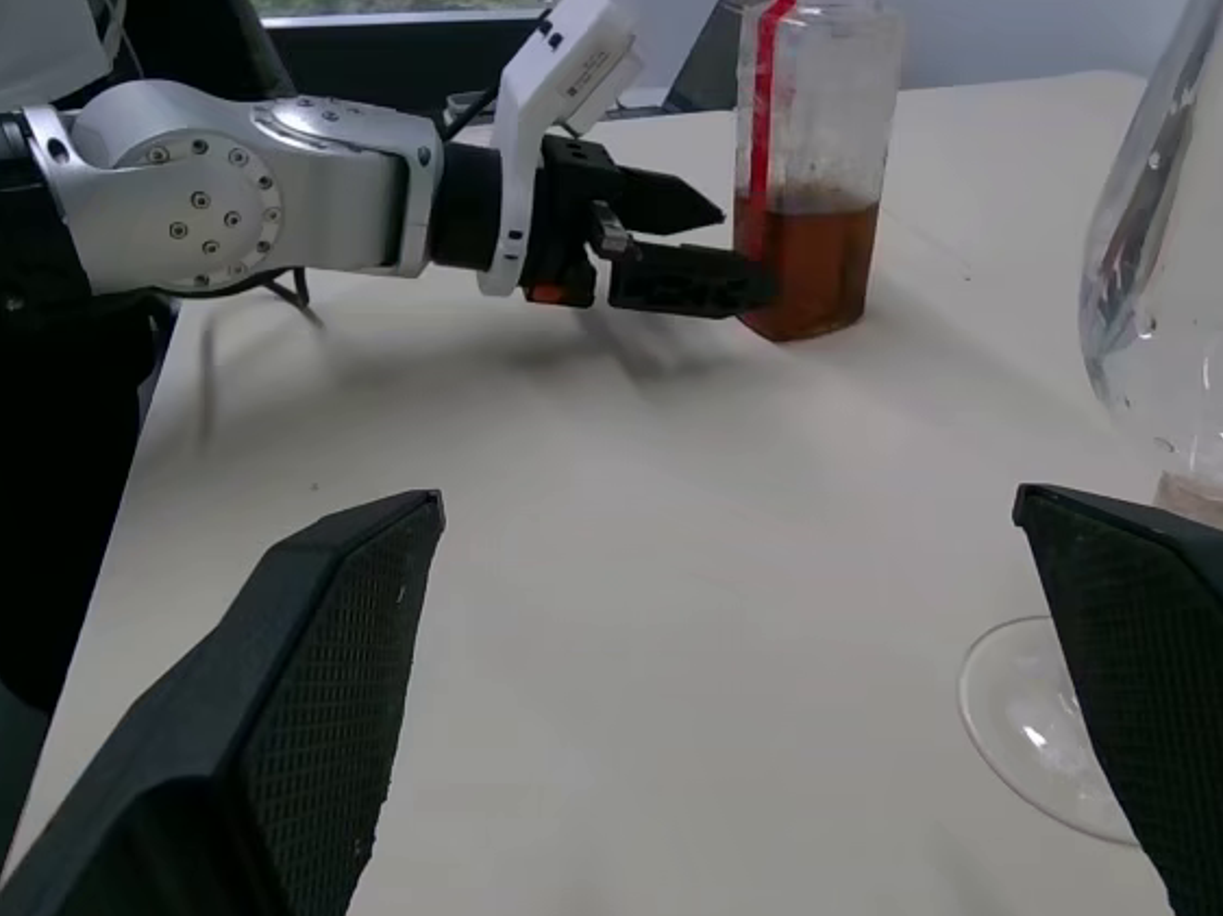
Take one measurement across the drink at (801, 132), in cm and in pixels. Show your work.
Actual size ≈ 6.5 cm
Endpoints: (736, 126), (887, 140)
Apparent size = √((887 - 736)² + (140 - 126)²) = 152 px
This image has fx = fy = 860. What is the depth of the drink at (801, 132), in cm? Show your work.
Distance from the camera = focal length × actual size / apparent size = 860 × 6.5 / 152 = 36.8 cm
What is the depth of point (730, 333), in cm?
39.5
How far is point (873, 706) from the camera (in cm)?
22.6
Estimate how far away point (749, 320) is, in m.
0.39
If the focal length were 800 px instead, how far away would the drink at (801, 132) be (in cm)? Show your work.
Distance from the camera = focal length × actual size / apparent size = 800 × 6.5 / 152 = 34.2 cm
